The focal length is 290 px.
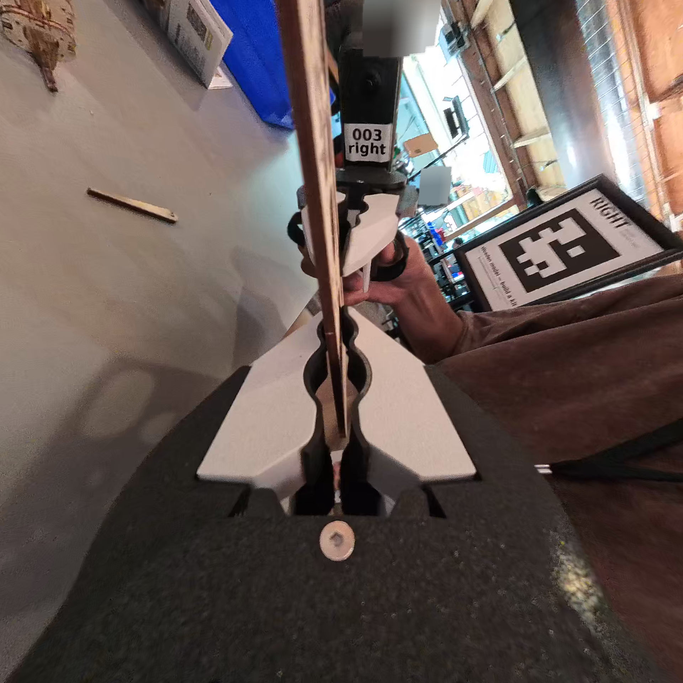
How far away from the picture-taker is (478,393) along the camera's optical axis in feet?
0.99

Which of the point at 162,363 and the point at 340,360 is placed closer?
the point at 340,360

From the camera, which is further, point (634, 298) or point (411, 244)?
point (634, 298)

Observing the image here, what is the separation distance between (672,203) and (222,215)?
4.98 m

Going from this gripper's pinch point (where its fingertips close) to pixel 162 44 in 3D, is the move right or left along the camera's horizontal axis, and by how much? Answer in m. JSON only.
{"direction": "left", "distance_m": 0.187}

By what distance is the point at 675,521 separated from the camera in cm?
18.5

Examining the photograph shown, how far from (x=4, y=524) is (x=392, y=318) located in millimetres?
3109

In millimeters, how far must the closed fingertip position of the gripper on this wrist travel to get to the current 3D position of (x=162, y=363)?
101

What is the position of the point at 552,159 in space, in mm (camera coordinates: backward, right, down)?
(-4897, 3614, -3104)

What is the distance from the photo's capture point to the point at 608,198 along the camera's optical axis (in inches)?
21.70

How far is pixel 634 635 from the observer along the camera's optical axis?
16.2 cm

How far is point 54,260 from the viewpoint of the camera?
0.13 meters

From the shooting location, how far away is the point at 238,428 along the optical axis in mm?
74

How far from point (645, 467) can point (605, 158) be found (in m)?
4.64

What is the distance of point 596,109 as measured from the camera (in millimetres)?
3093

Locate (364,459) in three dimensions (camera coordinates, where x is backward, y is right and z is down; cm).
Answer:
(-7.1, 0.6, 2.9)

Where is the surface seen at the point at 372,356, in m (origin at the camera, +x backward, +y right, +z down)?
(-0.101, 0.011, 0.005)

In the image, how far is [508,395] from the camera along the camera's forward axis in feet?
0.95

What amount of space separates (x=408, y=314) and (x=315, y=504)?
240 mm

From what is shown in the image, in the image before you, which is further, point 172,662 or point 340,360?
point 340,360

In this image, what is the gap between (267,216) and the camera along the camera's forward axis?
0.34 meters

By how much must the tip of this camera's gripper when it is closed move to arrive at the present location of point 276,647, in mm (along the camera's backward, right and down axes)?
(114, -9, 56)

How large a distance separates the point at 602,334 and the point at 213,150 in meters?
0.43

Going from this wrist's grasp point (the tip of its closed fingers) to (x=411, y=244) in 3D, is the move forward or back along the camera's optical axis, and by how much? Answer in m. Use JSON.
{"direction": "forward", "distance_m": 0.124}

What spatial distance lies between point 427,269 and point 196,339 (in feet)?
0.81

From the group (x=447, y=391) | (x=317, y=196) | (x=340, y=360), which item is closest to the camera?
(x=317, y=196)

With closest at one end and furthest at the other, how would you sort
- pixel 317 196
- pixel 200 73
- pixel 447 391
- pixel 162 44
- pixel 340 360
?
pixel 317 196, pixel 447 391, pixel 340 360, pixel 162 44, pixel 200 73
